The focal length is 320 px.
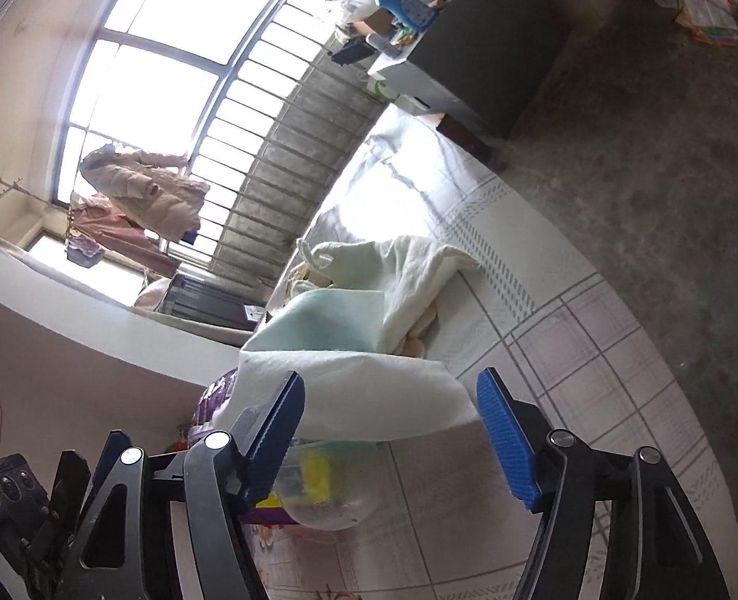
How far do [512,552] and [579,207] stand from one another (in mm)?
685

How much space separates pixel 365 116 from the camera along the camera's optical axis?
1.89 m

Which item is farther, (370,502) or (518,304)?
(370,502)

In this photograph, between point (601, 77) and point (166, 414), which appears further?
point (166, 414)

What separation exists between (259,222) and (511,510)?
2.37m

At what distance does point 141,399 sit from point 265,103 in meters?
1.81

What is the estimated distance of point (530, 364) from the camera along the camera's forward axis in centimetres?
12.3

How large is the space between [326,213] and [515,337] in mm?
320

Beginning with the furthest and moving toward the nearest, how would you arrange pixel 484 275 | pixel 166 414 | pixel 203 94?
pixel 203 94, pixel 166 414, pixel 484 275

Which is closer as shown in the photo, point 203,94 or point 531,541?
point 531,541

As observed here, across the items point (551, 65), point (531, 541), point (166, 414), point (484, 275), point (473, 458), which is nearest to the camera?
point (531, 541)

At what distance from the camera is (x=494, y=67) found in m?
0.68

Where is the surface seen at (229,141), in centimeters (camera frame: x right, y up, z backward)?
(-94.3, 103.6, -178.3)

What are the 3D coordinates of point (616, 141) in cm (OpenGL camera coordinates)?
(54.9, 36.2, -49.1)

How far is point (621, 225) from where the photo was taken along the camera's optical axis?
18.37 inches

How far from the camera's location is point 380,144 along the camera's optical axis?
12.99 inches

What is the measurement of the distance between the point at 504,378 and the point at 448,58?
853 millimetres

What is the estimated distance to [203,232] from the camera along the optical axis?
2.11m

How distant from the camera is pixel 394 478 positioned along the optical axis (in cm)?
16.7

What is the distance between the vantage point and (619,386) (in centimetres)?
9.3

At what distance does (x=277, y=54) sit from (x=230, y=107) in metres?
0.45

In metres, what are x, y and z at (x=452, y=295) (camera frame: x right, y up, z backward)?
(0.047, 0.003, -0.175)

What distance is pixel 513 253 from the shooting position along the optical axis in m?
0.15
